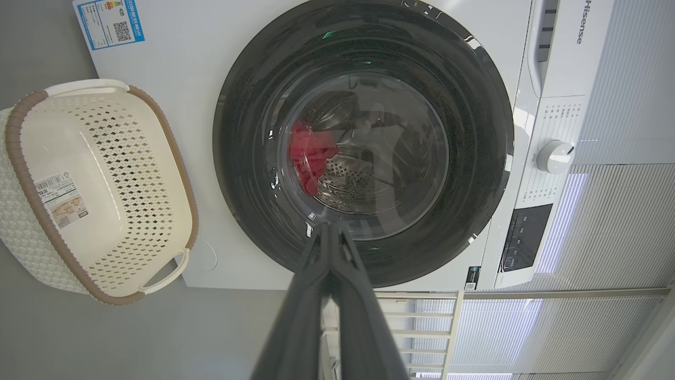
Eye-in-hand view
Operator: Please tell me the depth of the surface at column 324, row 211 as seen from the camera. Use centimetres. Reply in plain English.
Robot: Estimated at 51.8 centimeters.
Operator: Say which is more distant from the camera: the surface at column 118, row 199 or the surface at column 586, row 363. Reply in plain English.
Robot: I think the surface at column 586, row 363.
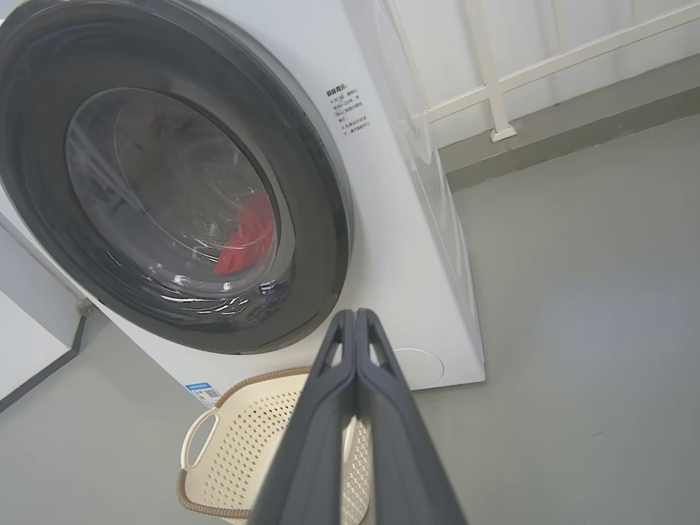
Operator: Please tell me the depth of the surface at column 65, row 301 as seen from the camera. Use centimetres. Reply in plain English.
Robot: Estimated at 161.3 centimeters.
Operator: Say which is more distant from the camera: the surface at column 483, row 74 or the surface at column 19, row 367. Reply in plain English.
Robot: I think the surface at column 19, row 367.
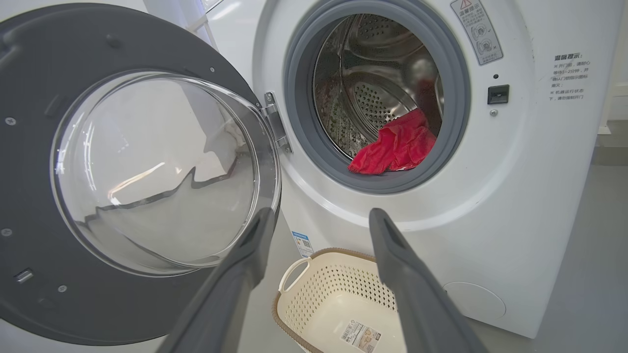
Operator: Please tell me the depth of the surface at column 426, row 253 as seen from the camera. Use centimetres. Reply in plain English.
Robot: Estimated at 43.3 centimeters.
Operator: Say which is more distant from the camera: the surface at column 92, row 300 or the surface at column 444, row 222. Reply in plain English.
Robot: I think the surface at column 444, row 222.
